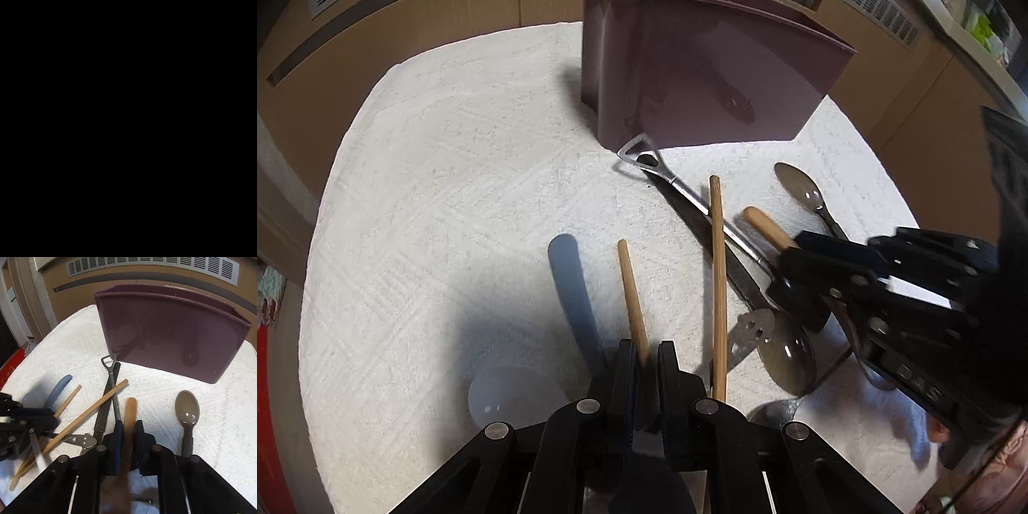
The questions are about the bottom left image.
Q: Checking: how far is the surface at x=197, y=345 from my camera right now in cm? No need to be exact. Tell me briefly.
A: Somewhere near 12cm.
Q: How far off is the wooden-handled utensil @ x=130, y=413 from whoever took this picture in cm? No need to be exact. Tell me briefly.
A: Depth: 13cm.
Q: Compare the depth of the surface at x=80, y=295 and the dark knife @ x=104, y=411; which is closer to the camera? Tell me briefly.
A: the dark knife @ x=104, y=411
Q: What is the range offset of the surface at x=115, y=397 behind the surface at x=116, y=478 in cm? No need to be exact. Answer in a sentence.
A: My estimate is 6cm.
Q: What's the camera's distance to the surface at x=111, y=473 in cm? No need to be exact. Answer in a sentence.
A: I'd estimate 6cm.
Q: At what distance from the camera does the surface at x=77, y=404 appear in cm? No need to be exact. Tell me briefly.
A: Approximately 15cm.
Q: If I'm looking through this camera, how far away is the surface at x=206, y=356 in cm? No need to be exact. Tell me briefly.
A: 13cm from the camera.
